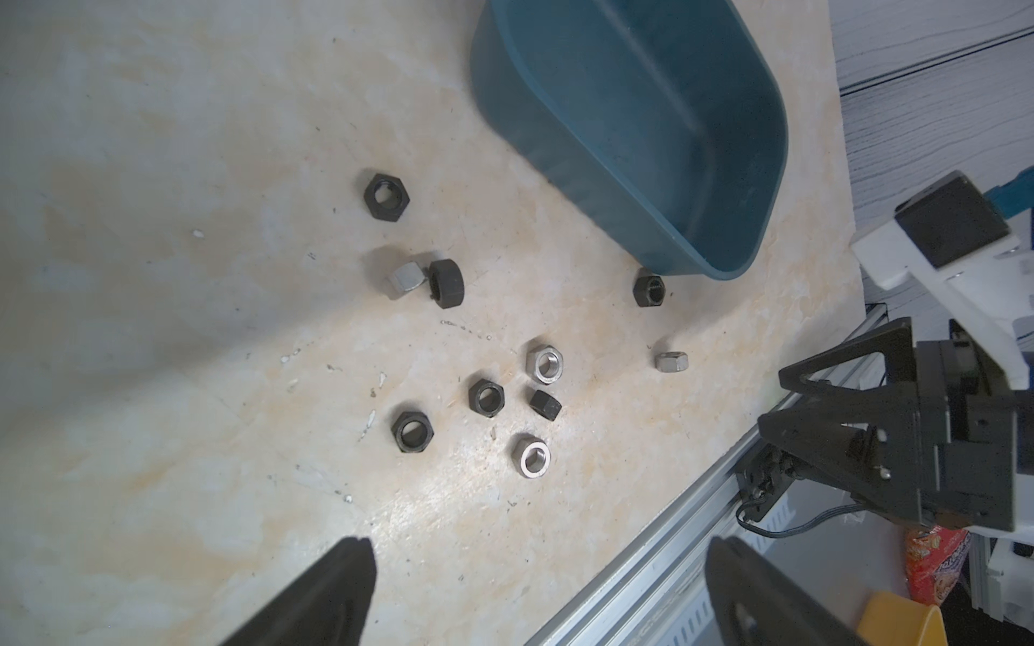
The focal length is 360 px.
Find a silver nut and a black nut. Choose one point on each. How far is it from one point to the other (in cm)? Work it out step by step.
Silver nut: at (543, 357), depth: about 25.6 cm
Black nut: at (385, 209), depth: about 19.7 cm
Gap in the image plane: about 11.8 cm
Depth gap = 25.6 - 19.7 = 5.9 cm
Distance = sqrt(gap in the image plane^2 + depth gap^2) = sqrt(11.8^2 + 5.9^2) = 13.2 cm
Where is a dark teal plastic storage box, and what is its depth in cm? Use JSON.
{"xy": [630, 92], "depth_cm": 28.6}
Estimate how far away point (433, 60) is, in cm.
21.5
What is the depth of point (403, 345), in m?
0.21
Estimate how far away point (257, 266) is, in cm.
17.7
